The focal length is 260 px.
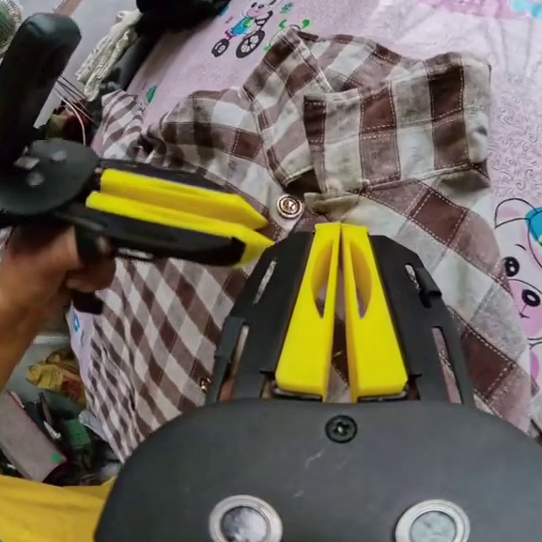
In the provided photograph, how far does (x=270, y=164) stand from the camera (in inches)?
7.99

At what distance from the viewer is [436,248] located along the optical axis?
0.131 meters

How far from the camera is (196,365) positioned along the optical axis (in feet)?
0.868

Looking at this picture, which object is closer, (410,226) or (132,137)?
(410,226)

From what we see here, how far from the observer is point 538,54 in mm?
82

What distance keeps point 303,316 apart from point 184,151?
0.284m

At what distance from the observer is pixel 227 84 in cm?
29.9

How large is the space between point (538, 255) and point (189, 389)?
0.329m

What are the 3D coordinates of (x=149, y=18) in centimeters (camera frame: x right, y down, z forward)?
(-37.2, -61.6, 45.1)

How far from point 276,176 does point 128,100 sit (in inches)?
21.05

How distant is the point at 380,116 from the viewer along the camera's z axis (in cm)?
14.2

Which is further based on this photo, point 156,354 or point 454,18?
point 156,354

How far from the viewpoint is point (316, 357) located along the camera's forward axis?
6.8cm

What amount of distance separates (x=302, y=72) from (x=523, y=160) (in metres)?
0.196

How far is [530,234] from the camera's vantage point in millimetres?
109

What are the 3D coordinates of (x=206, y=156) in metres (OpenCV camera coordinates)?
(-0.074, -0.119, 0.264)

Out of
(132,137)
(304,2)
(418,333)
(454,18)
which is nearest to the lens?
(418,333)

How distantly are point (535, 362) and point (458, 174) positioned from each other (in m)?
0.134

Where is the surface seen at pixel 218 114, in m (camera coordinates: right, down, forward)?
(-0.063, -0.160, 0.246)

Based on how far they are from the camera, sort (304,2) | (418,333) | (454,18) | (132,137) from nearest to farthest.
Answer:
(418,333) → (454,18) → (304,2) → (132,137)

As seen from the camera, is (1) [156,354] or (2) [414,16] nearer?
(2) [414,16]

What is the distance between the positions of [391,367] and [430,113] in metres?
0.155

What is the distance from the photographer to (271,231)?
196 mm
